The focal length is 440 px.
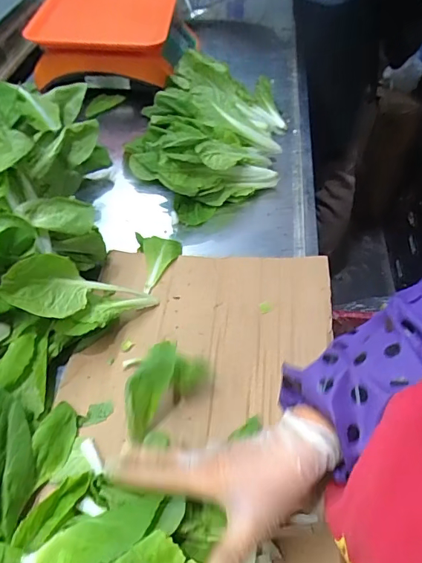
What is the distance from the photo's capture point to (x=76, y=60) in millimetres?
730

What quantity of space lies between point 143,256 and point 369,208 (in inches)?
44.84

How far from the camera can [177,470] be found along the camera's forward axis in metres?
0.338

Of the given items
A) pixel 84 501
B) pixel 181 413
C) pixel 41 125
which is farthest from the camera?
pixel 41 125

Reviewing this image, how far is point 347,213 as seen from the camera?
1.271 meters

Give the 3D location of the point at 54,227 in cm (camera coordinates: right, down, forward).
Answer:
(-16.2, -5.6, 45.8)

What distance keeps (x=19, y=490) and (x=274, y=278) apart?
1.120ft

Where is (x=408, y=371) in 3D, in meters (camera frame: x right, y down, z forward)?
(0.146, 0.066, 0.326)

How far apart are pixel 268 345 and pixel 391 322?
16.4 centimetres

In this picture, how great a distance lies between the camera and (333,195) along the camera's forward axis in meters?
1.199

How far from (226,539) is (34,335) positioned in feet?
0.885

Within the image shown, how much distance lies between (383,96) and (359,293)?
0.660 metres

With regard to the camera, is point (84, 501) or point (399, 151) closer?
point (84, 501)

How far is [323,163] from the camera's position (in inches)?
44.52

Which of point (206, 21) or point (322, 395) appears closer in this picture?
point (322, 395)

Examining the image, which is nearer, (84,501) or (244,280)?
(84,501)

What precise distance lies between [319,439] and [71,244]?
0.348m

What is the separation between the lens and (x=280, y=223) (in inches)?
24.62

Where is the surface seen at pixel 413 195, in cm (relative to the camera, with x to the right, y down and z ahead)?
(66.4, -28.1, 144.5)

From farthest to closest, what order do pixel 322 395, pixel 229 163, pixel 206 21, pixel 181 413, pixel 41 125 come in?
1. pixel 206 21
2. pixel 229 163
3. pixel 41 125
4. pixel 181 413
5. pixel 322 395

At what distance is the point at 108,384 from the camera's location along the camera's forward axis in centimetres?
46.1

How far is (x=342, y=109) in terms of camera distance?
1.064 metres

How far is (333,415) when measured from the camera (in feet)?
1.040
